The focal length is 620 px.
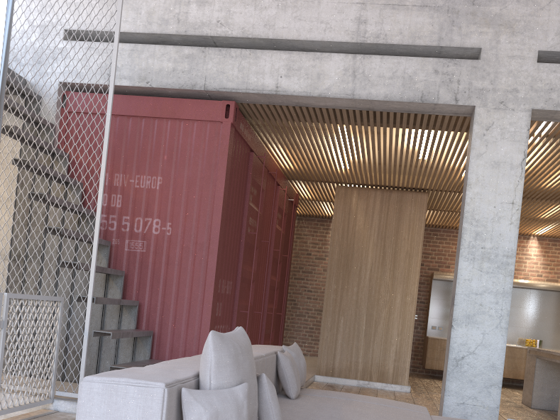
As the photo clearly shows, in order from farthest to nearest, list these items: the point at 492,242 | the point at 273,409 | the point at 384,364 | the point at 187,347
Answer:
the point at 384,364 → the point at 187,347 → the point at 492,242 → the point at 273,409

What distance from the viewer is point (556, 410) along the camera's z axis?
8.91 meters

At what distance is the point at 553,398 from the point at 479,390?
4.08 meters

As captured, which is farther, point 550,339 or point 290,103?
point 550,339

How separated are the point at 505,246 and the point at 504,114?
4.15 ft

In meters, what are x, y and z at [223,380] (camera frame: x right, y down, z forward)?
(-0.23, 0.68, 2.44)

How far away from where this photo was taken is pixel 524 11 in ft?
20.6

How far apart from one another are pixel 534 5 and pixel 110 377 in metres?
5.67

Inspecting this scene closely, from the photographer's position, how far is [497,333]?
579cm

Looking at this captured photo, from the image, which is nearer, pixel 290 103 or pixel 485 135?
pixel 485 135

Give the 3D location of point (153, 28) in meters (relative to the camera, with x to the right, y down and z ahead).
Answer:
(-1.30, -1.84, 6.92)

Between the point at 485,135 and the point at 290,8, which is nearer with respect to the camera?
the point at 485,135

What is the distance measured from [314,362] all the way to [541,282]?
16.4ft

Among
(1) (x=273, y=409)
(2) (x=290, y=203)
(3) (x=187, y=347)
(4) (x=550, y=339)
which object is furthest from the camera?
(4) (x=550, y=339)

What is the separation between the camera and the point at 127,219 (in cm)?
674

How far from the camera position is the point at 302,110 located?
23.4 ft

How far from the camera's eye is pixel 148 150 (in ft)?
22.4

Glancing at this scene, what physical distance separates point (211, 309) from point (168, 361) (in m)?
3.42

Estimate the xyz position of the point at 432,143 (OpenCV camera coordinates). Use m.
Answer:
(1.82, -0.78, 7.61)

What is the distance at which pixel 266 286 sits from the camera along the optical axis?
933 cm

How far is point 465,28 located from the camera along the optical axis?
20.9ft

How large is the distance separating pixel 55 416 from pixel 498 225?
4388mm

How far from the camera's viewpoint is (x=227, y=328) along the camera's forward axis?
23.6 feet
